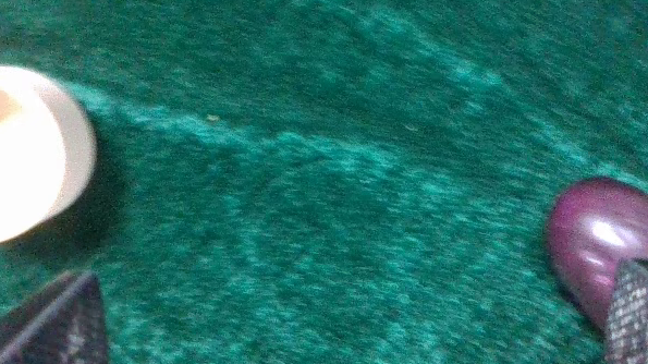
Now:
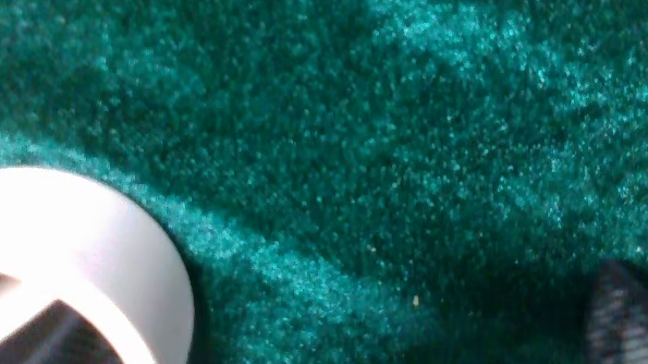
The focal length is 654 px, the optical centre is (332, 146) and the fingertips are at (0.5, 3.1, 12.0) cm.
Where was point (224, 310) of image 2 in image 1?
[115, 144]
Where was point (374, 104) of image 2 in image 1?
[167, 17]
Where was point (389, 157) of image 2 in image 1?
[183, 44]
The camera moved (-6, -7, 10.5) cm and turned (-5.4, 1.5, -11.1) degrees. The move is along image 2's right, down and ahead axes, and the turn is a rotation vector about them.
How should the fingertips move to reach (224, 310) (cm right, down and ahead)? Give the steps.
In image 1: (115, 144)
Lens distortion: small
Without the rotation = (115, 144) rotated by (5.4, -1.5, 11.1) degrees = (105, 38)
Parallax in y = 38 - 310 = -272 px
Pixels from centre = 38 - 146 = -108 px
Depth = (focal length * move down - pixels from centre * move ahead) / parallax = (654 * (-7) - (-108) * 10.5) / (-272) = (-4578 - (-1134)) / (-272) = -3444 / (-272) = 12.7 cm
Right of the camera = (x - centre x) * depth / focal length = (224 - 332) * 12.7 / 654 = -2.1 cm
Down from the camera = (y - centre y) * depth / focal length = (310 - 146) * 12.7 / 654 = 3.2 cm
Offset = (right, down, depth) - fingertips = (-2.1, 3.2, 12.7) - (0.5, 3.1, 12.0) = (-2.6, 0.1, 0.7) cm
Between the fingers? maybe
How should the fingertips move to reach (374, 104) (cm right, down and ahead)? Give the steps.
In image 1: (167, 17)
Lens distortion: small
Without the rotation = (167, 17) rotated by (5.4, -1.5, 11.1) degrees = (179, -82)
Parallax in x = 179 - 374 = -195 px
Pixels from centre = 179 - 332 = -153 px
Depth = (focal length * move right - pixels from centre * move ahead) / parallax = (654 * (-6) - (-153) * 10.5) / (-195) = (-3924 - (-1606.5)) / (-195) = -2317.5 / (-195) = 11.9 cm
Right of the camera = (x - centre x) * depth / focal length = (374 - 332) * 11.9 / 654 = 0.8 cm
Down from the camera = (y - centre y) * depth / focal length = (104 - 146) * 11.9 / 654 = -0.8 cm
Offset = (right, down, depth) - fingertips = (0.8, -0.8, 11.9) - (0.5, 3.1, 12.0) = (0.3, -3.9, -0.1) cm
Between the fingers? no
